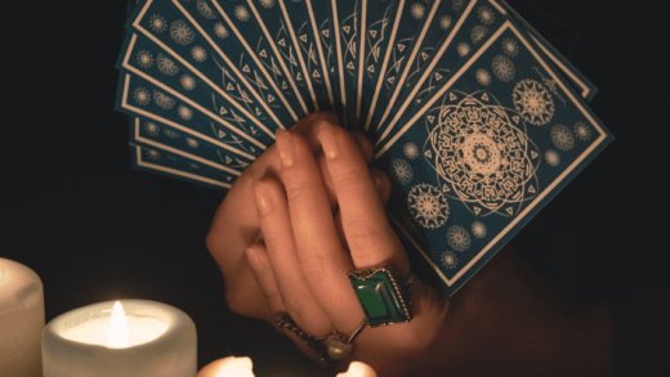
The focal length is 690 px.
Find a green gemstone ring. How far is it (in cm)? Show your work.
Location: (383, 295)
Edge pixels: (361, 269), (405, 322)
Size in pixels = sqrt((405 - 361)**2 + (322 - 269)**2) = 69 px
True size ~ 3.2 cm
Distance from the camera = focal length * true size / size in pixels = 690 * 3.2 / 69 = 32.0 cm
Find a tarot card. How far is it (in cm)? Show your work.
Location: (486, 155)
Edge pixels: (419, 252), (550, 62)
Size in pixels = sqrt((550 - 419)**2 + (252 - 62)**2) = 231 px
True size ~ 10.8 cm
Distance from the camera = focal length * true size / size in pixels = 690 * 10.8 / 231 = 32.3 cm
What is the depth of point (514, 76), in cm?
30.6
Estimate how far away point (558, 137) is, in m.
0.31
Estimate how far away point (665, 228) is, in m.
0.33
